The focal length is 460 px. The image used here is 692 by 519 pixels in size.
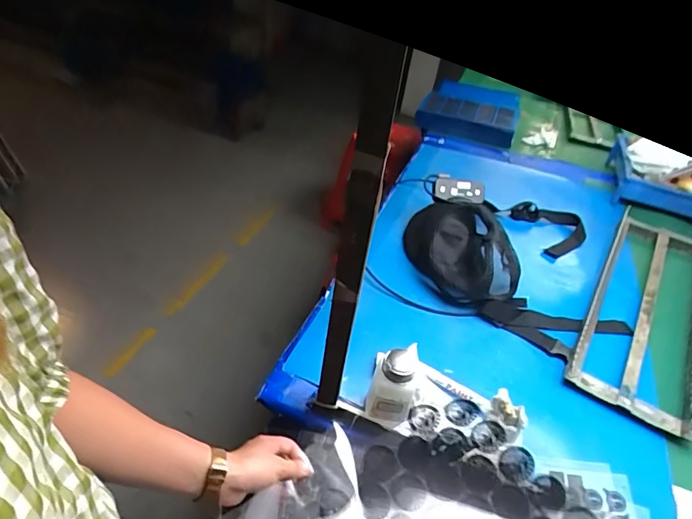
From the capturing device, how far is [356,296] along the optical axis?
48.8 cm

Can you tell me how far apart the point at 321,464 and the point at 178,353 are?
1665 mm

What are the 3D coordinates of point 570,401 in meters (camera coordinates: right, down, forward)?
(0.350, 0.222, 0.751)

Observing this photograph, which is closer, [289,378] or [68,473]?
[68,473]

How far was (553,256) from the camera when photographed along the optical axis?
1.081 metres

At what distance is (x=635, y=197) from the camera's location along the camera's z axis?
1338mm

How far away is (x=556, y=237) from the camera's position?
1127mm

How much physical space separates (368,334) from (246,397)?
1187 millimetres

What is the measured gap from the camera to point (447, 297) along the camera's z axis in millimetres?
850

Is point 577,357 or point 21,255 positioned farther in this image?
point 577,357

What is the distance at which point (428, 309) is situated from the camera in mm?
842

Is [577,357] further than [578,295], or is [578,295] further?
[578,295]

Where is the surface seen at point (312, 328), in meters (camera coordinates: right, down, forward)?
(-0.062, 0.123, 0.810)

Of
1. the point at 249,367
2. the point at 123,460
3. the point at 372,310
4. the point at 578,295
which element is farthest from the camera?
the point at 249,367

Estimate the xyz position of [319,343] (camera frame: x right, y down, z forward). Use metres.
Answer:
(-0.049, 0.152, 0.831)

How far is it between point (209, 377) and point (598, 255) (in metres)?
1.508

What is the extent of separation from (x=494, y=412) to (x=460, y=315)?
8.76 inches

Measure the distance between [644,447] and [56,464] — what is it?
0.759 metres

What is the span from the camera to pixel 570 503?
1.901 feet

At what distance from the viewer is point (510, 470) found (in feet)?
1.942

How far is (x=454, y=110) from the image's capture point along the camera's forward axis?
192.9 cm

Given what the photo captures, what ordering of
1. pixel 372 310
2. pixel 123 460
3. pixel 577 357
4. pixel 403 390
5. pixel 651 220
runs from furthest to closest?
pixel 651 220 → pixel 372 310 → pixel 577 357 → pixel 403 390 → pixel 123 460

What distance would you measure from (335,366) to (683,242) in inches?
39.20
